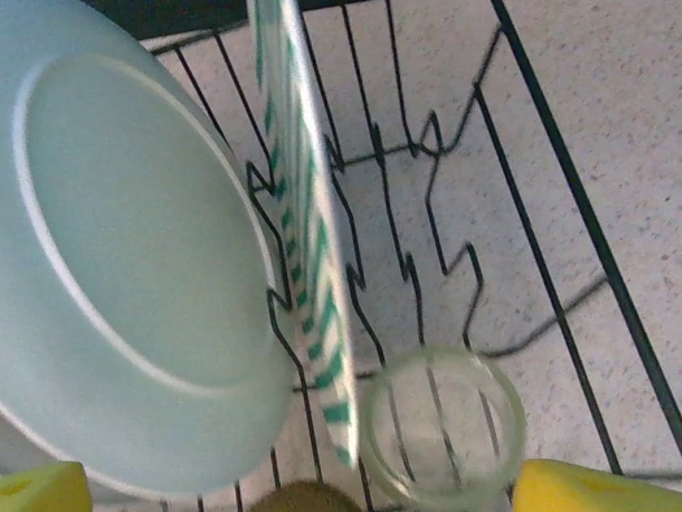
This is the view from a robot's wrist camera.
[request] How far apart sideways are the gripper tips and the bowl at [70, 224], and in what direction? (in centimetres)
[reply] Something like 7.6 cm to the left.
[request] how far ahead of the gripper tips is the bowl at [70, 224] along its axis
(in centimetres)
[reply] 9.3 cm along the approach axis.
